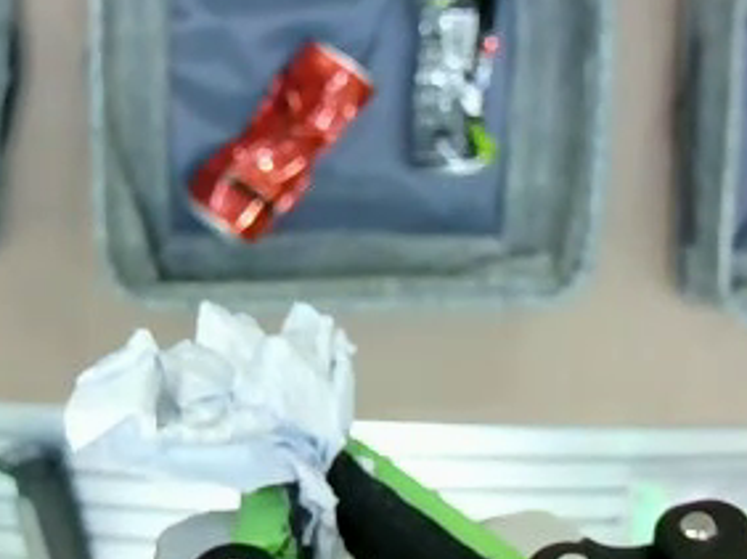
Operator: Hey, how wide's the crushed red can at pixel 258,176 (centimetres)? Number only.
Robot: 4.5
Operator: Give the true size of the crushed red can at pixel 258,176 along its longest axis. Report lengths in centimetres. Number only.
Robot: 12.6
